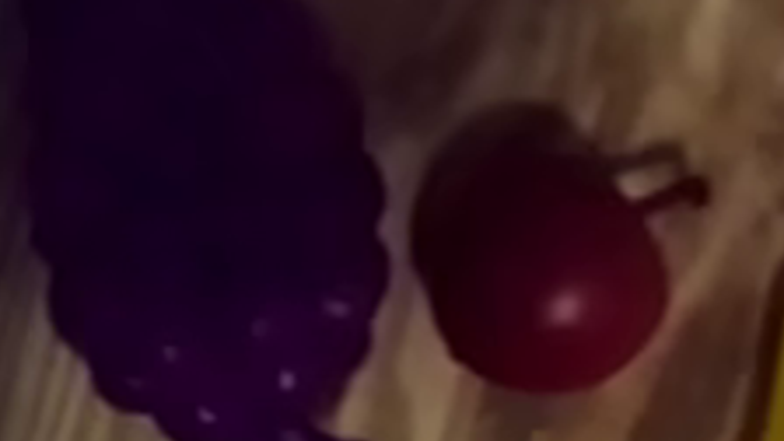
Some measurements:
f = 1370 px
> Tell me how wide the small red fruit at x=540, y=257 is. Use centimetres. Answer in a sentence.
The true width of the small red fruit at x=540, y=257 is 5.5 centimetres.
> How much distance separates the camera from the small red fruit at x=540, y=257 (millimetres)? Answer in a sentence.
Relative to the camera, the small red fruit at x=540, y=257 sits at a depth of 253 millimetres.
